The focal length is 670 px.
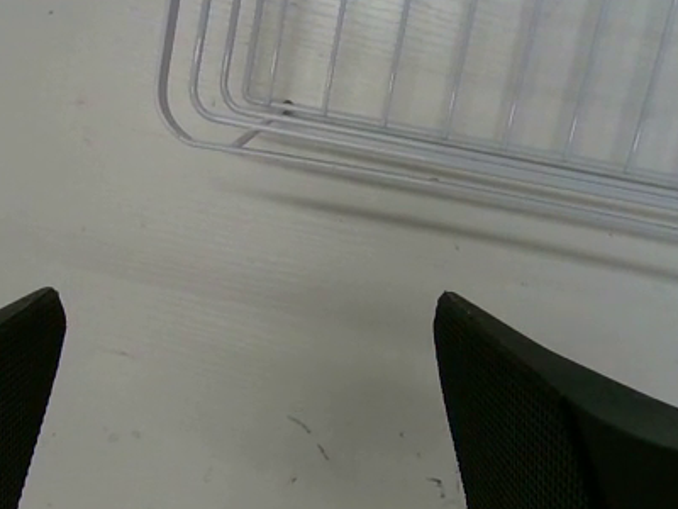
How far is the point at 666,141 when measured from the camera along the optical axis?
13.85 inches

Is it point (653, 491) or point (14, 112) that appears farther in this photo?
point (14, 112)

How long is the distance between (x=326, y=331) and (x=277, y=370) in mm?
38

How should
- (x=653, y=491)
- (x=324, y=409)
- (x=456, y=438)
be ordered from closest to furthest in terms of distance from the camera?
(x=653, y=491) → (x=456, y=438) → (x=324, y=409)

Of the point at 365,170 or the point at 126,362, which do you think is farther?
the point at 126,362

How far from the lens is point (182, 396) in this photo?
0.397 metres

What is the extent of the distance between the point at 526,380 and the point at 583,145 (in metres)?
0.284

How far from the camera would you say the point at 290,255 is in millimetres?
376

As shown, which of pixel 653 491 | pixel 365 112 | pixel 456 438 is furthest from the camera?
pixel 365 112

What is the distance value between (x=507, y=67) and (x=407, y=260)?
114 millimetres

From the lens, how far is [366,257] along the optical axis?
373mm

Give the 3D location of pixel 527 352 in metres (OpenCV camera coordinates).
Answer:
(0.030, 0.016, 0.110)

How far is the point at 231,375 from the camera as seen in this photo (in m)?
0.393

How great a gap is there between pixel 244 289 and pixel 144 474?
5.45 inches

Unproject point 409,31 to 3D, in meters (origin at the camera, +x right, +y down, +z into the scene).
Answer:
(0.036, -0.117, 0.348)

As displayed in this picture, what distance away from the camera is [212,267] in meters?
0.380

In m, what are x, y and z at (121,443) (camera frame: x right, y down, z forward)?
(-0.136, 0.118, 0.407)

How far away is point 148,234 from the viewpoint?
378 millimetres

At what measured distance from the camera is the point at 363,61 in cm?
35.2

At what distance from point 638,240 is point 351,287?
0.501ft

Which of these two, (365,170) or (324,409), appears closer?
(365,170)

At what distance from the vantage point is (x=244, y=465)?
15.91 inches

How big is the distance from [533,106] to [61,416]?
33.2 centimetres
